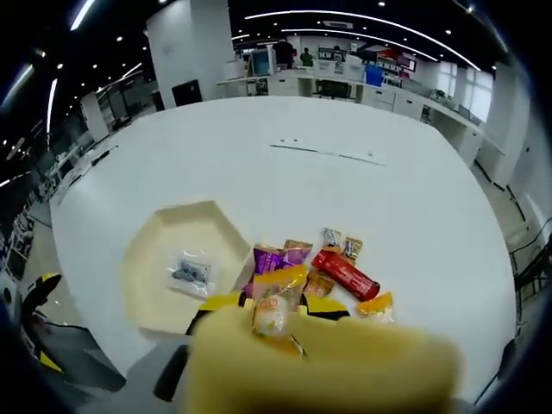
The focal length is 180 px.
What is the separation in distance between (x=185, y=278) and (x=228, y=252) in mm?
72

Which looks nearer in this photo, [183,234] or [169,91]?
[183,234]

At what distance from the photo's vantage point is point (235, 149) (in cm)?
45.5

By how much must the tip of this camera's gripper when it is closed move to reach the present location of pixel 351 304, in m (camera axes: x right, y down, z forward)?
(0.084, 0.056, 0.058)

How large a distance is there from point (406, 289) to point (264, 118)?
2.158 ft

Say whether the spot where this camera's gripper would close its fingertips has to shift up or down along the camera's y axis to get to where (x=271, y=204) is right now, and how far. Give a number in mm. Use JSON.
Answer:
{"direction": "up", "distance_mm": 67}

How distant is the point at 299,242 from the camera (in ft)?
0.787

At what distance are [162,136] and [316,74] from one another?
1943 millimetres

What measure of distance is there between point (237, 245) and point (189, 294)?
9.6cm

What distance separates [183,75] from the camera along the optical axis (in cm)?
193.1

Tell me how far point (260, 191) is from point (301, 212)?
0.089m

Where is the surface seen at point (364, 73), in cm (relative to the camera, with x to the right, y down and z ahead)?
(110.7, -167.0, 151.9)

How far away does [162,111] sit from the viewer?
3.685 feet

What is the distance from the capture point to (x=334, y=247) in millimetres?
230

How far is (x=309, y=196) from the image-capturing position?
31.5 centimetres

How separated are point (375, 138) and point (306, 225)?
41.4cm

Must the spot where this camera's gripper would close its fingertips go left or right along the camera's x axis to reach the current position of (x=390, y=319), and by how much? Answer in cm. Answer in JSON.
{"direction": "right", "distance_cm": 12.7}

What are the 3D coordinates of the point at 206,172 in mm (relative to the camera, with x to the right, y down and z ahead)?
(-153, -92, 396)

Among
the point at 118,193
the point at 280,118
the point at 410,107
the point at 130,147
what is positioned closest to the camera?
the point at 118,193

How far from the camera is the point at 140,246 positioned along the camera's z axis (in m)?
0.241

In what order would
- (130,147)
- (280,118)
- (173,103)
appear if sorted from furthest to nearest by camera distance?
1. (173,103)
2. (130,147)
3. (280,118)

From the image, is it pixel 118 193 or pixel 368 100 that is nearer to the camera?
pixel 118 193

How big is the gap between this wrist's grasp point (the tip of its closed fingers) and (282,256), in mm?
97

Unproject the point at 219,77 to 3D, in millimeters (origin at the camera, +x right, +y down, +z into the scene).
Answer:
(-848, -2142, 2227)

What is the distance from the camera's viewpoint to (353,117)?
0.594 meters

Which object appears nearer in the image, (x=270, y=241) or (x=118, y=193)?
(x=270, y=241)

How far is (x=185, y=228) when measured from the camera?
278mm
